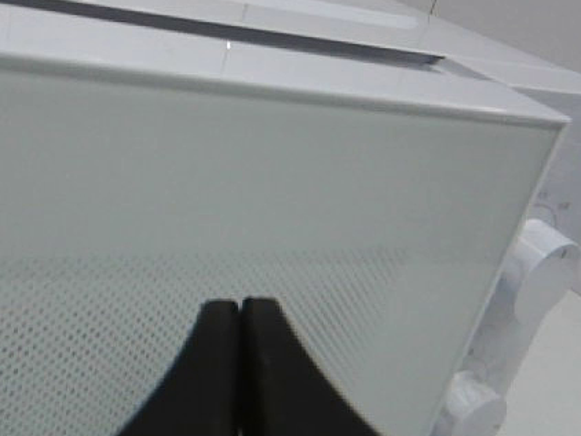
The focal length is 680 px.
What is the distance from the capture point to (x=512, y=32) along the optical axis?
2.327 feet

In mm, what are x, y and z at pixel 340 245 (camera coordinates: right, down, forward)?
(12, 7, 168)

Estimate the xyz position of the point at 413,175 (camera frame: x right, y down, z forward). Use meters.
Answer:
(0.030, -0.010, 0.167)

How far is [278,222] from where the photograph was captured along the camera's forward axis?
15.6 cm

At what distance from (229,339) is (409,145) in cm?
7.9

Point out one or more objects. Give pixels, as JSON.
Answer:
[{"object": "door", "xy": [148, 149]}]

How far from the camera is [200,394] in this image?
0.284ft

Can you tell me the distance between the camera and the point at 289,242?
0.160 m

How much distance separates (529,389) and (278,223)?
419 millimetres

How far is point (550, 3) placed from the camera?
2.214 ft

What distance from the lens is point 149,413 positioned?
0.269 ft

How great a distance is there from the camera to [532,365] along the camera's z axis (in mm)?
547

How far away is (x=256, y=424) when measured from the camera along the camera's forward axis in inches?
3.48
